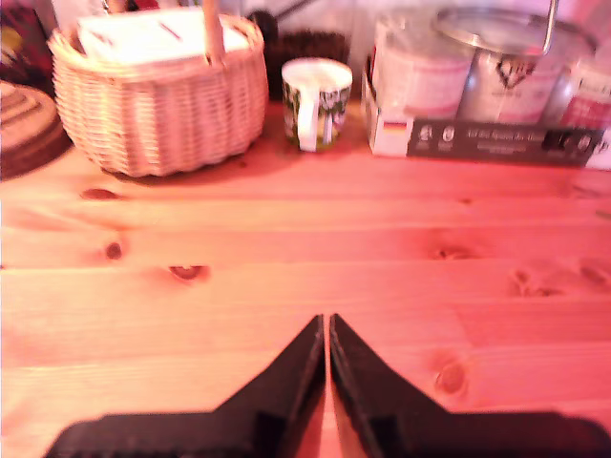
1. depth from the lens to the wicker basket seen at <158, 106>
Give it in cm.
40.6 cm from the camera.
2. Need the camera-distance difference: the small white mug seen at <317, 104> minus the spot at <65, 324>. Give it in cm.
15.6 cm.
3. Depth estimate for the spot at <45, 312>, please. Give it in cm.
It's 33.0 cm away.
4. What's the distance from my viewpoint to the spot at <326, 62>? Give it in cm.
The spot at <326, 62> sits about 53.8 cm away.
